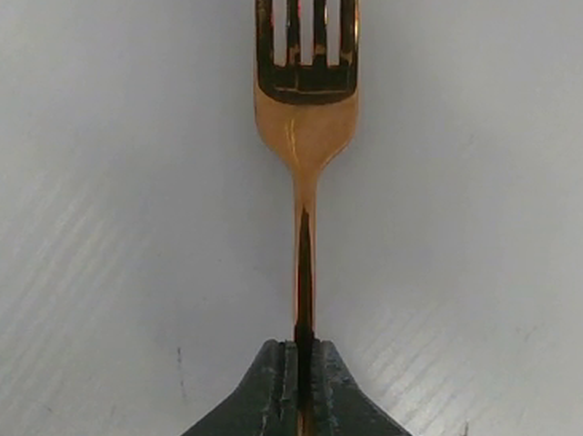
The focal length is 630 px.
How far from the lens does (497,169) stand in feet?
0.524

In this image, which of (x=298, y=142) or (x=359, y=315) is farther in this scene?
(x=359, y=315)

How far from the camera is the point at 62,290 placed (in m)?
0.157

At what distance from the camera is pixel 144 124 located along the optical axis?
15.5 centimetres

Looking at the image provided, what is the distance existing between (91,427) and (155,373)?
0.074 ft

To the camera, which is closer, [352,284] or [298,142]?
[298,142]

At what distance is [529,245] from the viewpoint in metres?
0.162

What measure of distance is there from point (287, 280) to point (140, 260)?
3.7cm

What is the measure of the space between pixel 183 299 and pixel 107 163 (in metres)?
0.039

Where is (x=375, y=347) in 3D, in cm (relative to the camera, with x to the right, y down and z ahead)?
(2.2, 3.4, 16.2)

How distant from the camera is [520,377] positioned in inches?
6.46

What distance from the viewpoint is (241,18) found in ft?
0.507

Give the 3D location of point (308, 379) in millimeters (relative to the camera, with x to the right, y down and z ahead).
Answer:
(3, 29, 112)

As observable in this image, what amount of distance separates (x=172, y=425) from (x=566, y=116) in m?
0.129

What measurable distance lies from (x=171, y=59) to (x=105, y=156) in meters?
0.028

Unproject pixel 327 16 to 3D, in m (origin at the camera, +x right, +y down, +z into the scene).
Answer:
(0.008, -0.045, 0.145)

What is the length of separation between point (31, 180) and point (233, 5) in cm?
6.5

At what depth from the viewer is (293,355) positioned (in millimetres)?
128

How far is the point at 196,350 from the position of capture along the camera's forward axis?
160mm

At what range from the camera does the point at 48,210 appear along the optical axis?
0.511 feet
